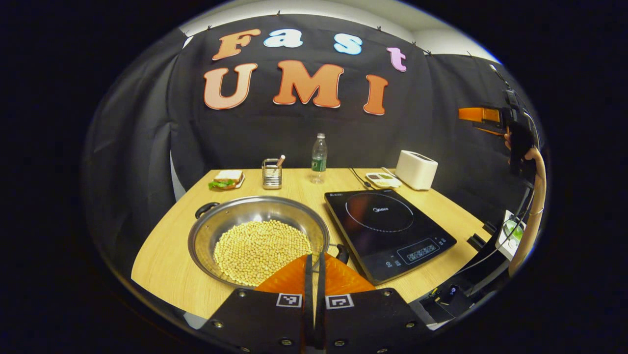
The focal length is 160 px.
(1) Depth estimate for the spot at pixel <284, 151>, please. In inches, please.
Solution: about 34.6 inches
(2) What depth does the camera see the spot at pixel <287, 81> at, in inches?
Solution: about 26.8 inches
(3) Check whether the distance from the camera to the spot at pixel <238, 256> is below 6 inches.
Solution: no
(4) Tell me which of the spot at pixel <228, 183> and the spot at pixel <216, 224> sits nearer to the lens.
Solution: the spot at pixel <216, 224>
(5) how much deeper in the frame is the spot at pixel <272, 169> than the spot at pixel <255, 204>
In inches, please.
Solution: about 8.2 inches
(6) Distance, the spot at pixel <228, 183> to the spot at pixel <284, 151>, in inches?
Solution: about 16.7 inches
